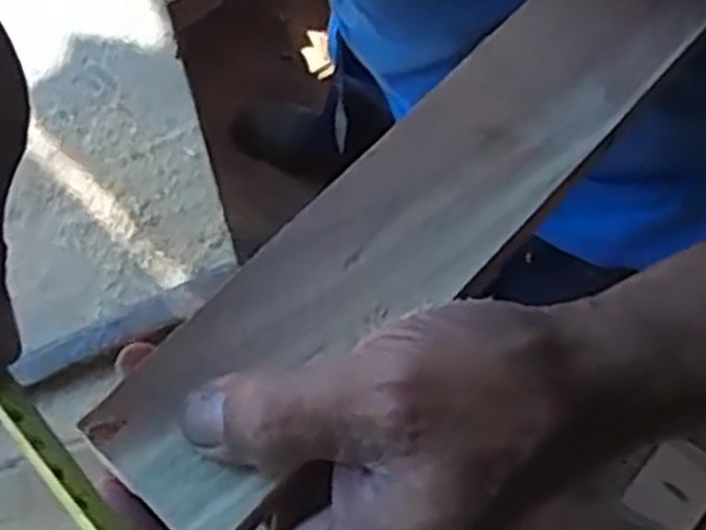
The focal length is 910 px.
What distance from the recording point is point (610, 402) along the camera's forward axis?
23.8 centimetres

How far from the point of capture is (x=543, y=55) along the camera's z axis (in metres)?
0.306

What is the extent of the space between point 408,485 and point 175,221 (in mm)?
535

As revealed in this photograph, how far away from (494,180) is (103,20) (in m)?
0.582

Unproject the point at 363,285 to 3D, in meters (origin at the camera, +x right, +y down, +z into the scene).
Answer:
(0.003, 0.006, 0.265)

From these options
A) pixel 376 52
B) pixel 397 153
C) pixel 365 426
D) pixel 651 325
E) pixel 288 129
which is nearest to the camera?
pixel 365 426

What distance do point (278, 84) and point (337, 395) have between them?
128.9 centimetres

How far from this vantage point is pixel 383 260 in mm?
269

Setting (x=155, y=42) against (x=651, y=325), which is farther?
(x=155, y=42)

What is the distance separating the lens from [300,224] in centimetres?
27.3

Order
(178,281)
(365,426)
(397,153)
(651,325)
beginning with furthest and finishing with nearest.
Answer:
(178,281) > (397,153) > (651,325) > (365,426)

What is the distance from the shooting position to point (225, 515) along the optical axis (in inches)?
9.28

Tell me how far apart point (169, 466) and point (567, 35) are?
7.52 inches

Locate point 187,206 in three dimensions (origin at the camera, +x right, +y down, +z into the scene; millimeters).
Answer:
(-134, -47, 727)

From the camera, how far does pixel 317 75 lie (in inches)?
58.72

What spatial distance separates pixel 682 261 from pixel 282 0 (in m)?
1.247

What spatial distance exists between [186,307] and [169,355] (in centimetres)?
42.6

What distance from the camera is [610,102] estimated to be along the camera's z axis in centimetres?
30.0

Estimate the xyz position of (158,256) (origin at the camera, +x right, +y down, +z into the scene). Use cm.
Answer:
(-15.5, -0.7, 71.5)

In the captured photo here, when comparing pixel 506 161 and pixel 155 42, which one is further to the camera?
pixel 155 42

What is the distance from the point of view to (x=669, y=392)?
0.812 ft

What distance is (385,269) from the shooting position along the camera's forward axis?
0.267 m
